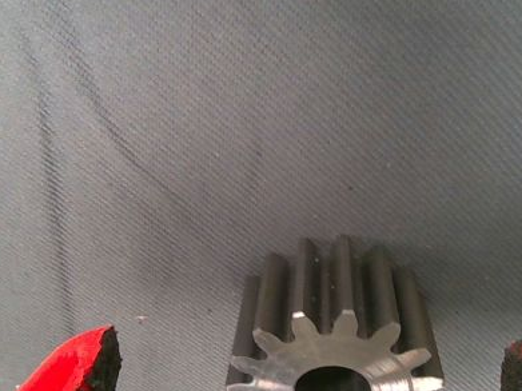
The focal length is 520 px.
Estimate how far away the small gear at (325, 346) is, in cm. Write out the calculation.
Physical size ≈ 3.9 cm
Edge pixels: (237, 328), (439, 369)
Size in pixels = √((439 − 237)² + (369 − 328)²) = 206 px
Depth = focal length × physical size / size in pixels = 520 × 3.9 / 206 = 9.8 cm
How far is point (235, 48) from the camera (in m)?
0.09
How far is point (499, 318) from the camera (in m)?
0.12
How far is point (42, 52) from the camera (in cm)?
9.7
